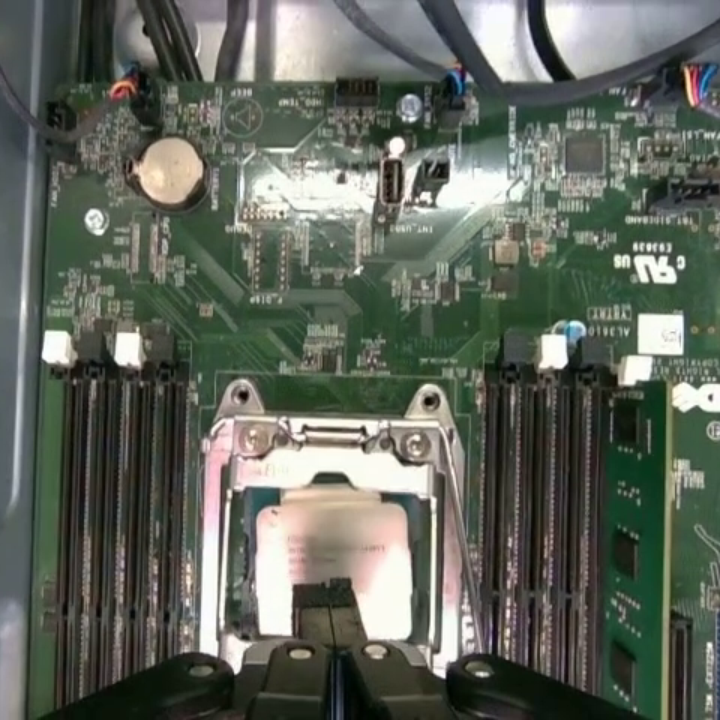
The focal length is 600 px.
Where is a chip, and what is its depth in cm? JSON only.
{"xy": [582, 149], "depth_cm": 17.5}
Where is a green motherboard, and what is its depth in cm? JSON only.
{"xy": [375, 243], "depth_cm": 17.8}
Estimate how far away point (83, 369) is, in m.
0.169
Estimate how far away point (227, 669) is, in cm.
10.1
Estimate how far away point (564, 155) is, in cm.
17.5
